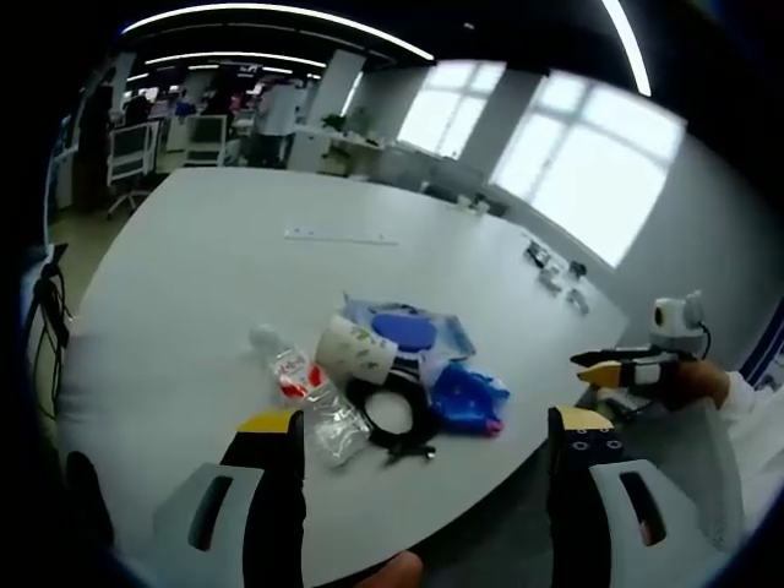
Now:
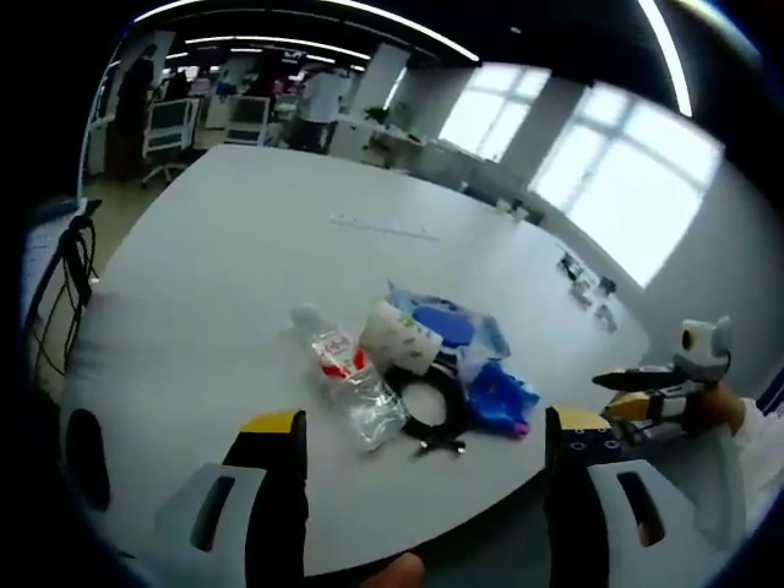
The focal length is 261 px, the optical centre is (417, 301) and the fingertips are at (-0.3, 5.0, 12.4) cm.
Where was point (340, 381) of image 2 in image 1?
[299, 400]
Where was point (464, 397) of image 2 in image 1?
[428, 402]
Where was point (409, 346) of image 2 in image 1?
[364, 357]
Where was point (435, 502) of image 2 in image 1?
[411, 509]
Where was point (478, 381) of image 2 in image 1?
[440, 384]
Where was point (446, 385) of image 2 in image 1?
[410, 390]
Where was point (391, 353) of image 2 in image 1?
[347, 366]
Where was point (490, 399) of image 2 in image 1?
[457, 400]
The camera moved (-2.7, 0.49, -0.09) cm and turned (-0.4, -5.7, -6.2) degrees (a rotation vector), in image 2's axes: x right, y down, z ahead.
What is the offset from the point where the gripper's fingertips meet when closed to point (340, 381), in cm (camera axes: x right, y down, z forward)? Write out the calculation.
In image 1: (299, 400)
Lens distortion: too large to triangulate
Estimated depth ≈ 22.2 cm
Right of the camera ≈ -7.0 cm
Down from the camera ≈ 7.3 cm
From the fingertips = (right, down, depth) − fingertips = (-7.0, 7.3, 22.2) − (-0.3, 5.0, 12.4) = (-6.7, 2.3, 9.8) cm
If I closed now, would that point be between the fingertips? no
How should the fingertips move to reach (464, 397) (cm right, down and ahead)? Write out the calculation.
In image 1: (428, 402)
Lens distortion: too large to triangulate
Estimated depth ≈ 28.7 cm
Right of the camera ≈ 5.5 cm
Down from the camera ≈ 11.2 cm
From the fingertips = (right, down, depth) − fingertips = (5.5, 11.2, 28.7) − (-0.3, 5.0, 12.4) = (5.8, 6.2, 16.3) cm
If I closed now, would that point be between the fingertips? no
